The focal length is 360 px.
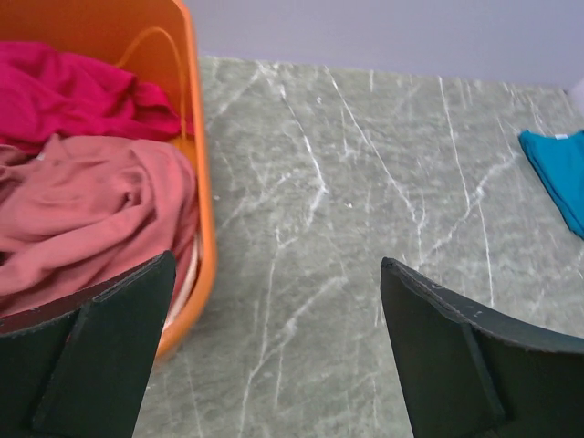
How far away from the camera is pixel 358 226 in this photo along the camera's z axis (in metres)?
0.473

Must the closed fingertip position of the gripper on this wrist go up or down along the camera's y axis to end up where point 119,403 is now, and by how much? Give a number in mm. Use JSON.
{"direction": "down", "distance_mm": 35}

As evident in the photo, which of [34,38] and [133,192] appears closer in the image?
[133,192]

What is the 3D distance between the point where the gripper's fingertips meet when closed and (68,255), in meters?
0.131

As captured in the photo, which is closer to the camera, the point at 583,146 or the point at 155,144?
the point at 155,144

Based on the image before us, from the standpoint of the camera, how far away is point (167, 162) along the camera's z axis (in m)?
0.246

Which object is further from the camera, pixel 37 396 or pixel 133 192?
pixel 133 192

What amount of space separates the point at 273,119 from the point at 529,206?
0.433 metres

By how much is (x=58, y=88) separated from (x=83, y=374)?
1.213 feet

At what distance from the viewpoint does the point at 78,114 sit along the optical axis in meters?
0.345

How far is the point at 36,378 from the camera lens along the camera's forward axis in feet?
0.227

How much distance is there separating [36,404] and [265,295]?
0.333 metres

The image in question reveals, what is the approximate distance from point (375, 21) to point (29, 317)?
2.097 feet

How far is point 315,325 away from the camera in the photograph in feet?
1.294

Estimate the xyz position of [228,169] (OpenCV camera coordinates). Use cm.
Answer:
(-8.2, -6.9, 47.2)

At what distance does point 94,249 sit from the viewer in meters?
0.207

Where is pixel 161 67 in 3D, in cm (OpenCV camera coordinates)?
(-15.2, -18.1, 41.7)

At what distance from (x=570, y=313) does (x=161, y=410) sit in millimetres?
528

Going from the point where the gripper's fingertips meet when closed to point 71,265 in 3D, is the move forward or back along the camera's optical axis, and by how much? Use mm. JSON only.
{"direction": "forward", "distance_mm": 56}

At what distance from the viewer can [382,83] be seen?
64.3 cm

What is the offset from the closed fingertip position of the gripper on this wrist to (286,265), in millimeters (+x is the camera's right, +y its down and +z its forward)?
(1, 34, 273)

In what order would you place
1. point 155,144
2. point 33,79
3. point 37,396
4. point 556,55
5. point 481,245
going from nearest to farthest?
point 37,396
point 155,144
point 33,79
point 481,245
point 556,55

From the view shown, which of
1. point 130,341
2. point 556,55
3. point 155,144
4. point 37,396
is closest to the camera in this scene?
point 37,396

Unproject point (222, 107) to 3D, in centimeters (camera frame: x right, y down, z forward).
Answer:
(-10.1, -16.8, 52.5)

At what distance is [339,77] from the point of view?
24.53 inches

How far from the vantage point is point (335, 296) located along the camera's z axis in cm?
41.7

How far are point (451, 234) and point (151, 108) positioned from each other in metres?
0.432
